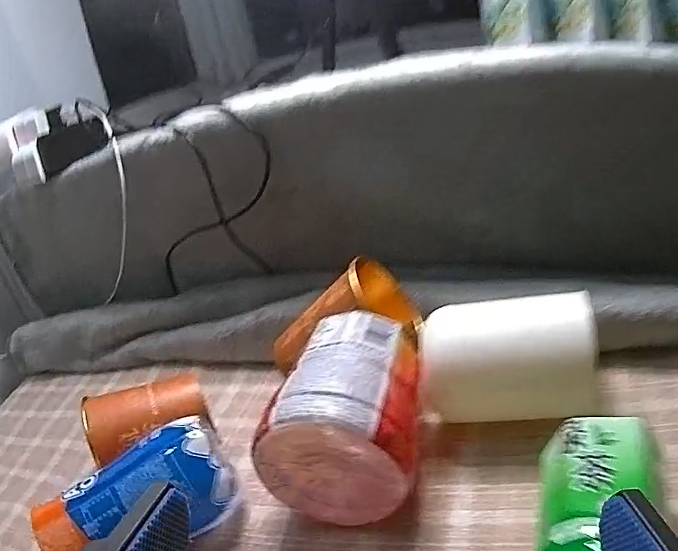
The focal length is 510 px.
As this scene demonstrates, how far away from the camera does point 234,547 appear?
0.812ft

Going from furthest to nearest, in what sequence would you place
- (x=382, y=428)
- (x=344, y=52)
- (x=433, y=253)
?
(x=344, y=52) → (x=433, y=253) → (x=382, y=428)

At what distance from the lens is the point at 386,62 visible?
0.350 metres

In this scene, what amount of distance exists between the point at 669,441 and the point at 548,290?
4.86 inches

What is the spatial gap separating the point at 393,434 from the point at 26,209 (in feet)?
1.477

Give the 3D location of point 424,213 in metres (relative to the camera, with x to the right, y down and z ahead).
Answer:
(0.059, -0.044, 0.351)

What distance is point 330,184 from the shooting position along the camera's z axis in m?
0.360

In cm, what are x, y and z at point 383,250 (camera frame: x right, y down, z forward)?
(3.2, -1.9, 37.5)

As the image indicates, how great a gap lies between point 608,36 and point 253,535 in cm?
49.5

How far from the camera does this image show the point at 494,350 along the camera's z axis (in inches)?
9.78

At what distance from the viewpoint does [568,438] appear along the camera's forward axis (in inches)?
7.66

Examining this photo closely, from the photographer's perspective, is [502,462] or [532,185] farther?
[532,185]

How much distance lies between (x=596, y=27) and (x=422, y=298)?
0.307 meters

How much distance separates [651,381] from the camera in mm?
265

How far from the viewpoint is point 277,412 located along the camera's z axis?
0.725ft

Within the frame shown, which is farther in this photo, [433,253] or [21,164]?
[21,164]

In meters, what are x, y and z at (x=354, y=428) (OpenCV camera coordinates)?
(0.006, 0.063, 0.207)

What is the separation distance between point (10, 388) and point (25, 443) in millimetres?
183

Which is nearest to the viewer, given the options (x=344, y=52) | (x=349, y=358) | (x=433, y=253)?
(x=349, y=358)

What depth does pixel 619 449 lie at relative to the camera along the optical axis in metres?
0.176

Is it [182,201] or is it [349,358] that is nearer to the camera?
[349,358]

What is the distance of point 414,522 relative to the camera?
23.4 centimetres

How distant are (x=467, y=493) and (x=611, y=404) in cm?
10.3
